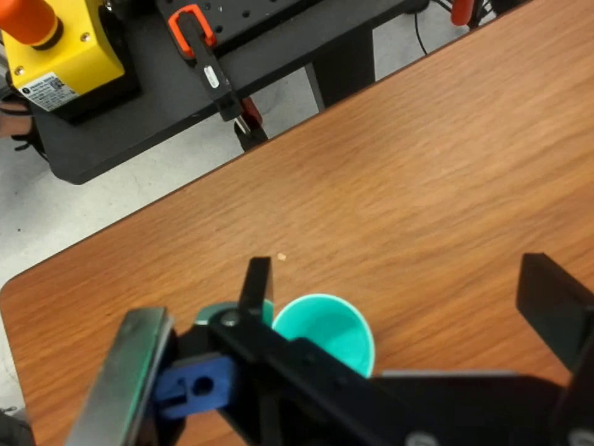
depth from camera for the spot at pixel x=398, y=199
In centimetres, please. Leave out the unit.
27.6
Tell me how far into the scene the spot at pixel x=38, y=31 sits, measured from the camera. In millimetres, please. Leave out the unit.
327
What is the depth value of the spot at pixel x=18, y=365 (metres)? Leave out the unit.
0.304
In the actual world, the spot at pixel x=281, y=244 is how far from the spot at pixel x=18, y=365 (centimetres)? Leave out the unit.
18.9
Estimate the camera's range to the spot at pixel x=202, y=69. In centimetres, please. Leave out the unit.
32.7
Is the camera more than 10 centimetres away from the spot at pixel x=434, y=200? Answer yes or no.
yes
